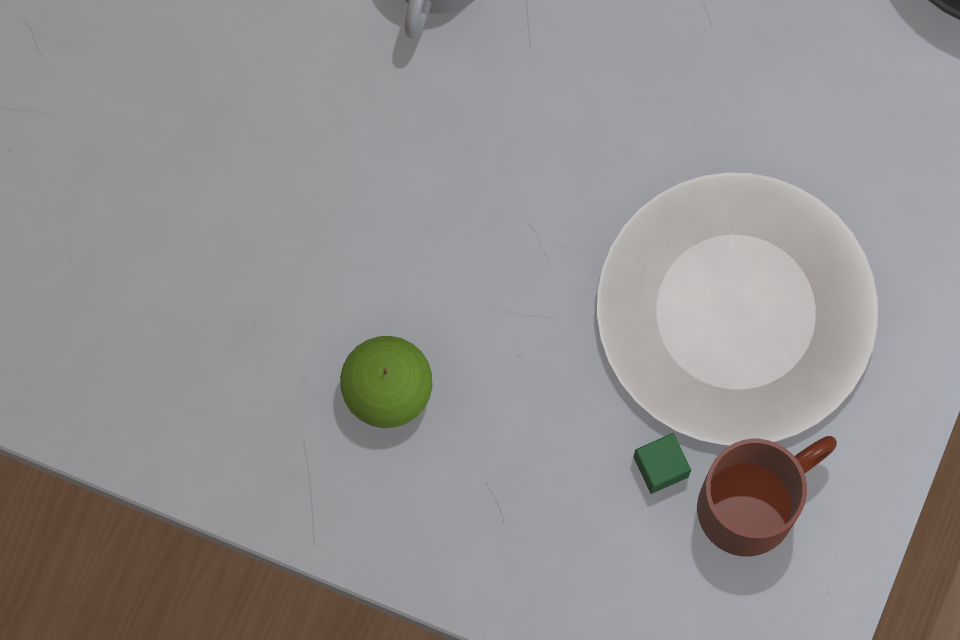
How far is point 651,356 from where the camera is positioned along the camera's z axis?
2.099 m

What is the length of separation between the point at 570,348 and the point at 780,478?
174 millimetres

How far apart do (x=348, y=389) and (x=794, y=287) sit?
32.9cm

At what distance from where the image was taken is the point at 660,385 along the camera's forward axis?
82.34 inches

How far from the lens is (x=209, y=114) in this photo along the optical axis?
2148mm

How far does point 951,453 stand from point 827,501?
783 mm

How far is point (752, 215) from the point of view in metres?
2.123

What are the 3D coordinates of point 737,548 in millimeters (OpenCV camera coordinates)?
(177, 157, 2048)

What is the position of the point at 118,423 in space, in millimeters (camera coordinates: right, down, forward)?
(-255, 73, 2095)

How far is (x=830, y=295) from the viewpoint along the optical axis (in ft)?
6.925

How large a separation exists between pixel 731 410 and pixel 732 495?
60mm

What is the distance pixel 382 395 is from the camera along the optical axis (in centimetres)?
204.3

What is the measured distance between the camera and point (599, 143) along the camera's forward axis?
214.5 cm

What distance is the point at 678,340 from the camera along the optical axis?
2107 mm
